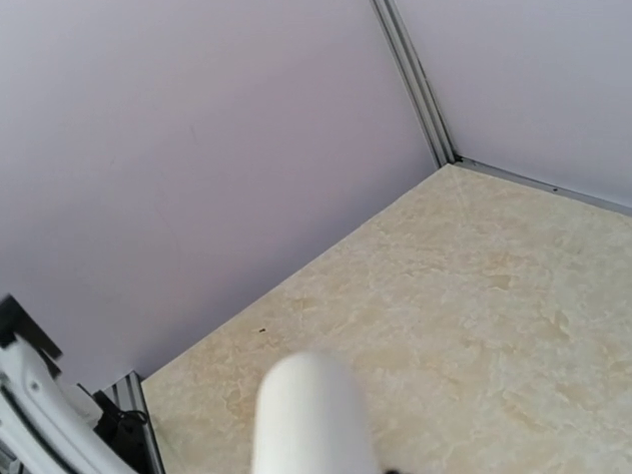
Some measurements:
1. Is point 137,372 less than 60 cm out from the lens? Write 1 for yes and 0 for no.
0
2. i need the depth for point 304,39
Around 84.5 cm
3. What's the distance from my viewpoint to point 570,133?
Around 70.0 cm
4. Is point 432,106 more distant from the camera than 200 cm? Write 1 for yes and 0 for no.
0
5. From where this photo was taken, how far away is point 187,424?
Around 70.1 cm
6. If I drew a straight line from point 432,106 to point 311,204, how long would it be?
Around 30.5 cm
